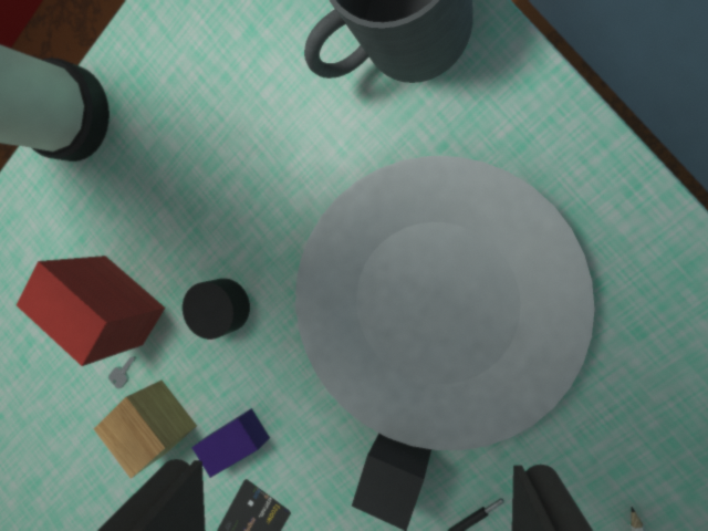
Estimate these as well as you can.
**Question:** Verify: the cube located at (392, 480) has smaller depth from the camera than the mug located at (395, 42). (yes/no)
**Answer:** No

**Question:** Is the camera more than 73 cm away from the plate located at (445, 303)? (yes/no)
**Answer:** No

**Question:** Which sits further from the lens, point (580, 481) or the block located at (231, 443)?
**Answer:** The block located at (231, 443)

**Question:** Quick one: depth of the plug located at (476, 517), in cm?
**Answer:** Approximately 32.7 cm

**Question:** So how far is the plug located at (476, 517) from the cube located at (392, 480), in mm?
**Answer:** Approximately 85 mm

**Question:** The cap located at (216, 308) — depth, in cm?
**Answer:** Approximately 36.2 cm

